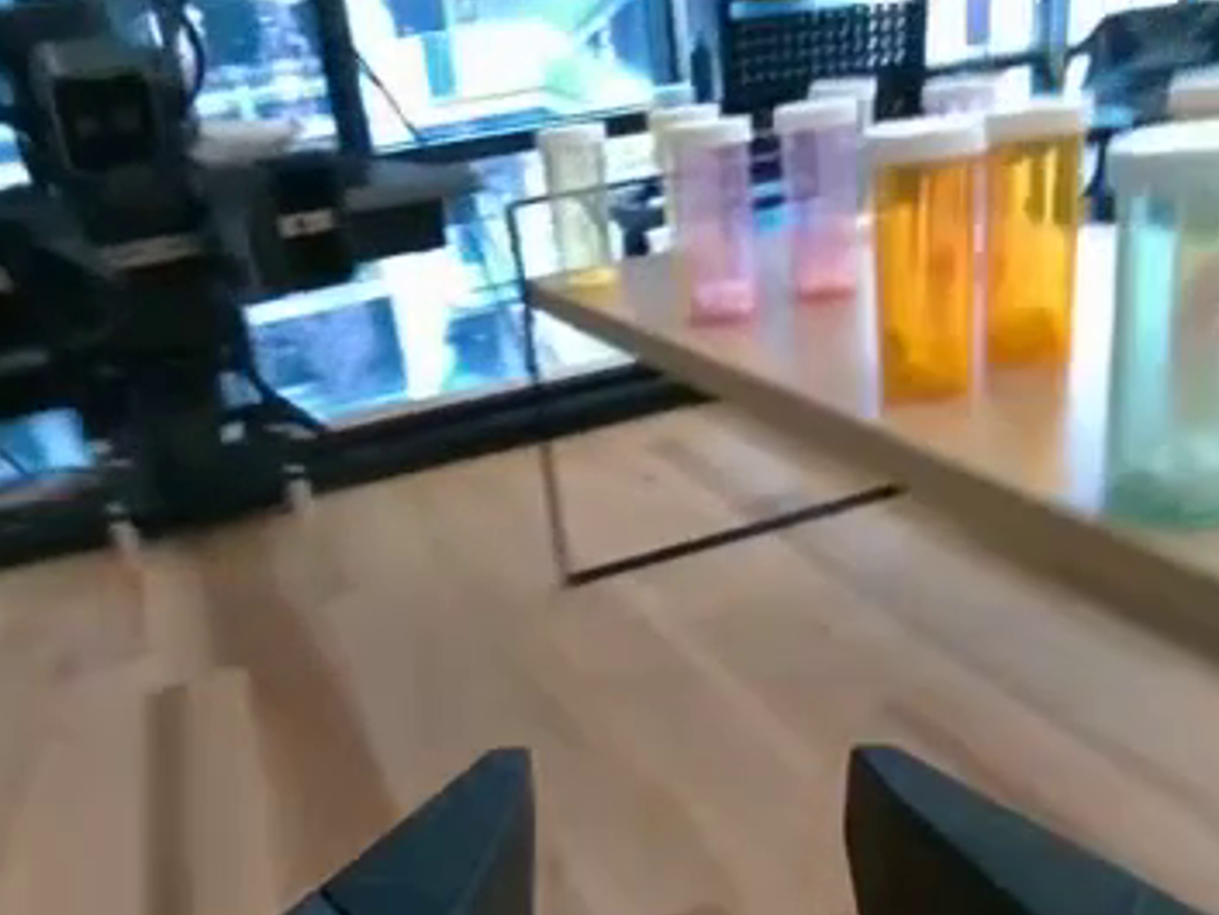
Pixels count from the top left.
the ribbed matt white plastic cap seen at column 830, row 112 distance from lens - 35 cm
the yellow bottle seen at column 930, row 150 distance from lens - 24 cm
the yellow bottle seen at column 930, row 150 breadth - 2 cm
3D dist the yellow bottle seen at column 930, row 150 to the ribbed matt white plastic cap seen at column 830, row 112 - 12 cm
